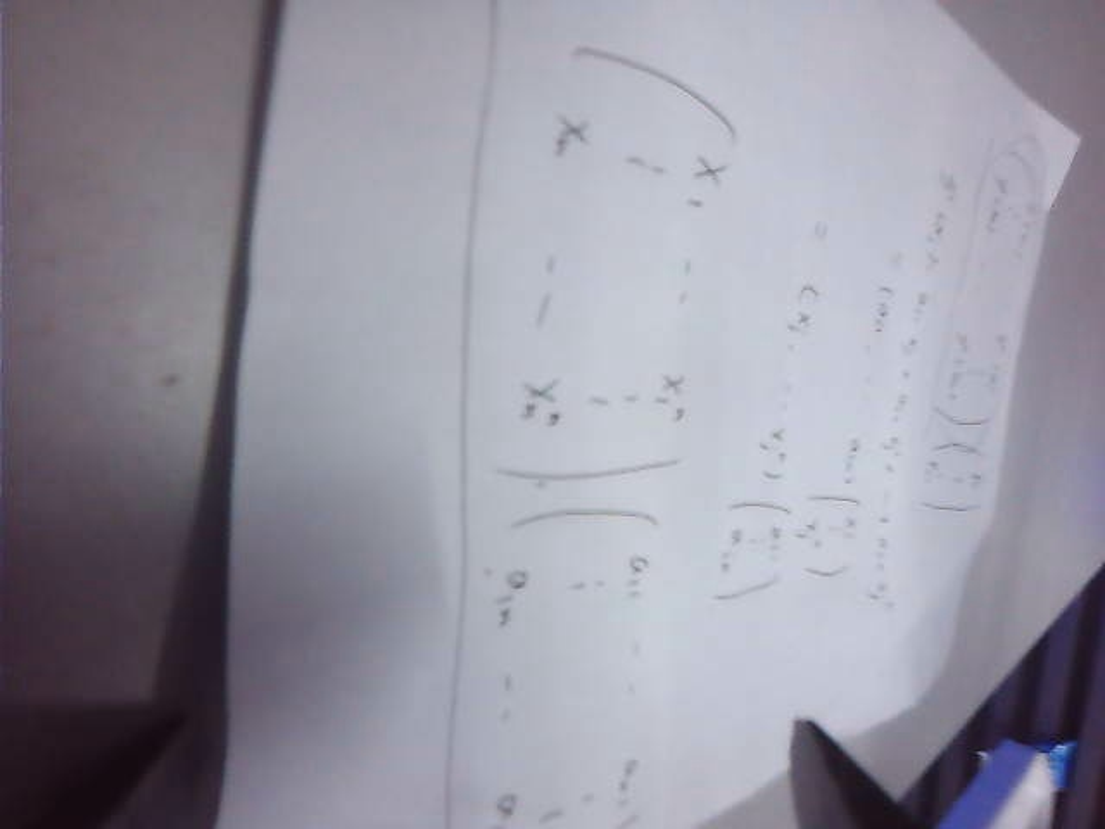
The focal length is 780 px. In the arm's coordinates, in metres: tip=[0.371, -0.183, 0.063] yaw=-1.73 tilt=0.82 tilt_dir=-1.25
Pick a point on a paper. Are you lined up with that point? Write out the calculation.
Paper: pixel (639, 301)
Spot straight below the gripper: (352, 638)
Error right in the image ≈ 0.059 m
Error up in the image ≈ 0.052 m
Image right, in the arm's axes = (cos(yaw), sin(yaw)) = (cos(-1.73), sin(-1.73)) = (-0.159, -0.987)
Image up, in the arm's axes = (-sin(yaw), cos(yaw)) = (0.987, -0.159)
Move = error right × image right + error up × image up = 0.059 × (-0.159, -0.987) + 0.052 × (0.987, -0.159) = (0.042, -0.067) m
New position = tip + move = (0.371, -0.183) + (0.042, -0.067) = (0.413, -0.250) m
Length of the move = √(0.042² + (-0.067)²) = 0.079 m
Lined up (within 0.02 m)? 0.079 ≥ 0.02, so no
